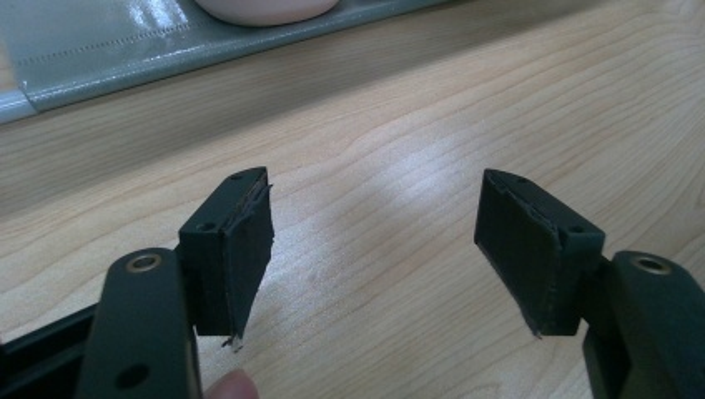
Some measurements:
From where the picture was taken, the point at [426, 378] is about 14.1 centimeters away.
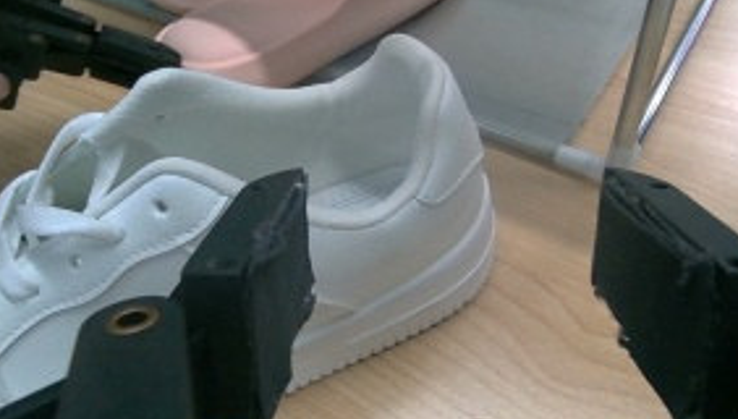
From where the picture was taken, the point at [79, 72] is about 28.1 centimeters away.
